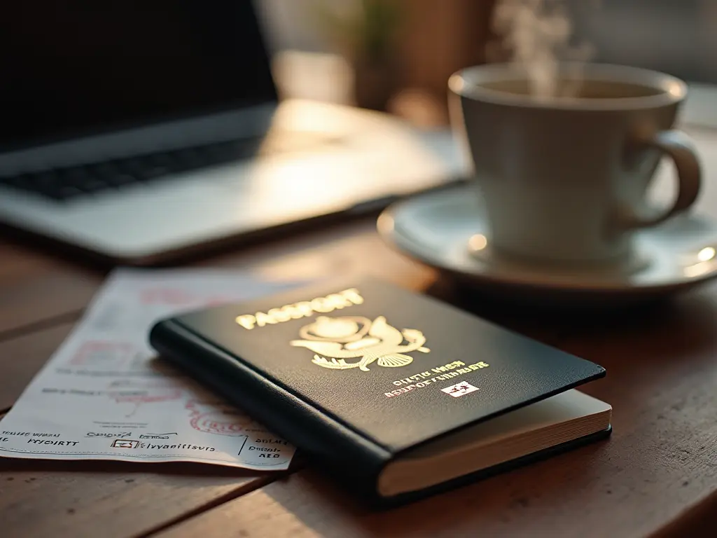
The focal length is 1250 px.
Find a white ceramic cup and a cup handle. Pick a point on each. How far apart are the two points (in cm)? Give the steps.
White ceramic cup: pixel (571, 158), depth: about 48.6 cm
Cup handle: pixel (683, 173), depth: about 48.4 cm
Gap across the image: about 4.4 cm
Depth gap = 48.6 - 48.4 = 0.2 cm
Total distance = sqrt(gap across the image^2 + depth gap^2) = sqrt(4.4^2 + 0.2^2) = 4.4 cm
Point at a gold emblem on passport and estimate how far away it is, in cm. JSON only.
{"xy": [358, 342], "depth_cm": 43.2}
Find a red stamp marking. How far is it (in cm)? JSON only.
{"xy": [217, 419], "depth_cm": 41.0}
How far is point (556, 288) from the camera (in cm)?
47.2
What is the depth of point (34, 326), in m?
0.491
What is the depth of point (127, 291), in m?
0.522
